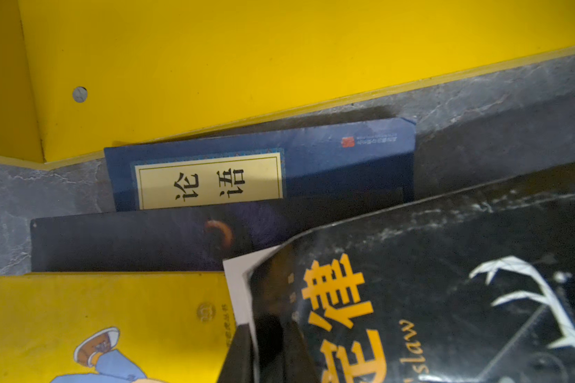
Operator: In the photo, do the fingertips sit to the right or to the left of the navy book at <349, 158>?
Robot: left
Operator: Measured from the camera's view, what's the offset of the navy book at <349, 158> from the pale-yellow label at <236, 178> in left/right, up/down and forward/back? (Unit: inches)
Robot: right 2.5; up 0.4; back 0.3
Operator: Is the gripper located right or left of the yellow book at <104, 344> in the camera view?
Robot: right
